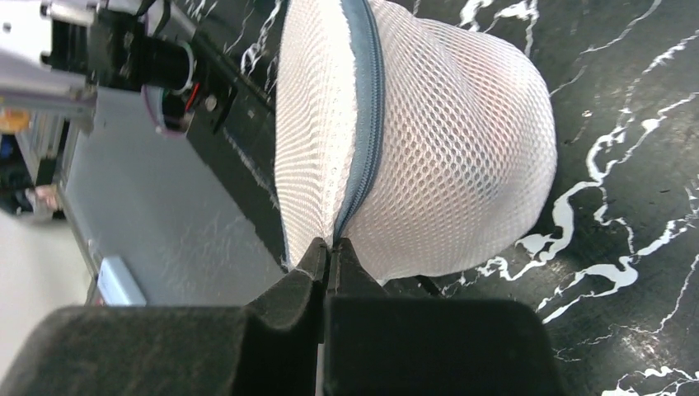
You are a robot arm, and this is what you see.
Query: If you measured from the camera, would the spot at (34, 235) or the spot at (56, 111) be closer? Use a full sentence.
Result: Measured from the camera, the closer of the spot at (34, 235) and the spot at (56, 111) is the spot at (56, 111).
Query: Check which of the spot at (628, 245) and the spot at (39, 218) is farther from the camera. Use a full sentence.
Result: Between the spot at (39, 218) and the spot at (628, 245), the one that lies farther from the camera is the spot at (39, 218).
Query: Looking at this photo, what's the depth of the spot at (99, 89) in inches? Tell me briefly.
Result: The spot at (99, 89) sits 26.4 inches from the camera.
